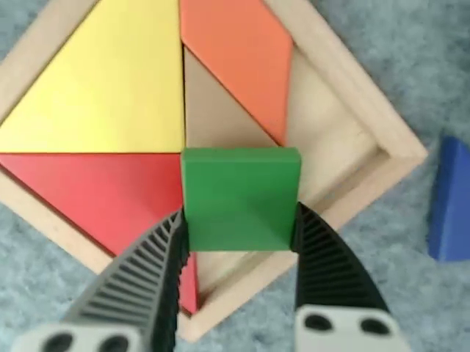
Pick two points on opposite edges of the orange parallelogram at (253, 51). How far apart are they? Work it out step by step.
True span ≈ 2.5 cm
Endpoints: (220, 83), (282, 25)
Apparent span = √((282 - 220)² + (83 - 25)²) = 85 px
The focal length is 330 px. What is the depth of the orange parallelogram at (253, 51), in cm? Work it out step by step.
Distance from the camera = focal length × true span / apparent span = 330 × 2.5 / 85 = 9.7 cm
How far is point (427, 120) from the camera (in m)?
0.117
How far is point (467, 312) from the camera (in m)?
0.144
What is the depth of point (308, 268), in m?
0.090
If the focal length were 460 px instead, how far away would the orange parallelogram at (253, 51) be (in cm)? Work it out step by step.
Distance from the camera = focal length × true span / apparent span = 460 × 2.5 / 85 = 13.5 cm
